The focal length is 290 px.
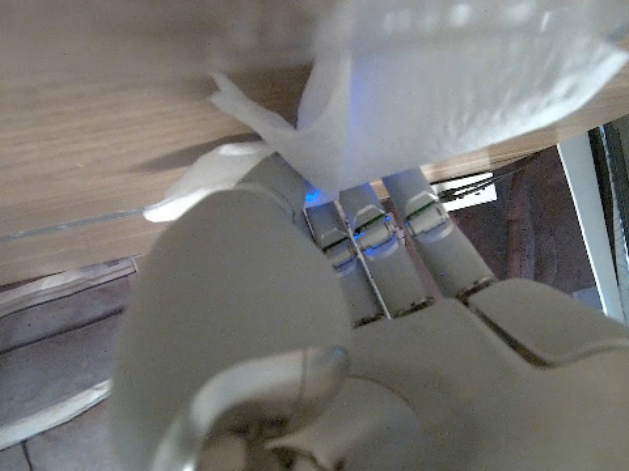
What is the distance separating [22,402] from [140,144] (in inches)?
21.79

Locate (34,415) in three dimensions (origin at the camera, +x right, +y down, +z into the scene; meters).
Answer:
(-0.403, 0.240, 0.433)

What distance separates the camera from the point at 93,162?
111 millimetres

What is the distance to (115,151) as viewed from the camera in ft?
0.348

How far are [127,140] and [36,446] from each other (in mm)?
559

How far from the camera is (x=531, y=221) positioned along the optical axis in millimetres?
568

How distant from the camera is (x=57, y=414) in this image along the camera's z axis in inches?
17.12

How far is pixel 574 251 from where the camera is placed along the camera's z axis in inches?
21.97

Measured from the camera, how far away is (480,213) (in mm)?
567

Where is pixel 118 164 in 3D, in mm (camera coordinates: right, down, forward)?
(-75, -25, 116)

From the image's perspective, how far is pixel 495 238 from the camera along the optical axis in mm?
565

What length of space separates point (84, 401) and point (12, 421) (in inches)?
3.85

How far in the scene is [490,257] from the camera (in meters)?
0.555

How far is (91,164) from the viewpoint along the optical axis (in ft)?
0.367

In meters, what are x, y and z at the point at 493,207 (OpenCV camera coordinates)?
(0.360, -0.052, 0.572)

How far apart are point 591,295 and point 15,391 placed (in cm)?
100.8
